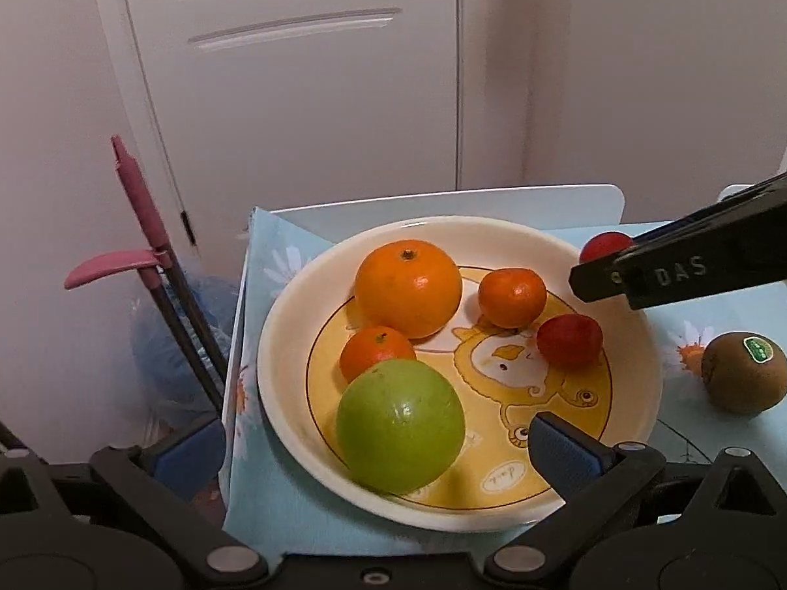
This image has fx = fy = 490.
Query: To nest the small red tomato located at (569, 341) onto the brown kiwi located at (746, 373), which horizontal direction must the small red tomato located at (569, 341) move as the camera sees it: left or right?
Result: right
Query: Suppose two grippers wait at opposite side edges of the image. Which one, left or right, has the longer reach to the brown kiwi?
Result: left
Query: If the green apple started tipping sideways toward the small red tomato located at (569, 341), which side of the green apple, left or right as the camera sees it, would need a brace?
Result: right
